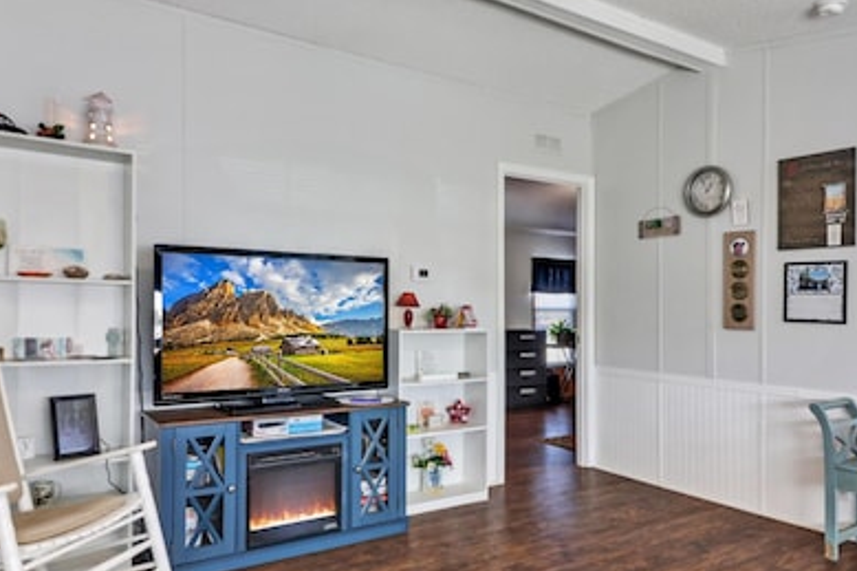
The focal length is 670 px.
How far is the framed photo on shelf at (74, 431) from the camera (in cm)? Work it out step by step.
Endpoints: (71, 394), (78, 458)
True size ≈ 28.4 cm
Size in the image = √((78 − 71)² + (458 − 394)²) = 64 px
Distance = focal length × true size / size in the image = 670 × 28.4 / 64 = 297.3 cm
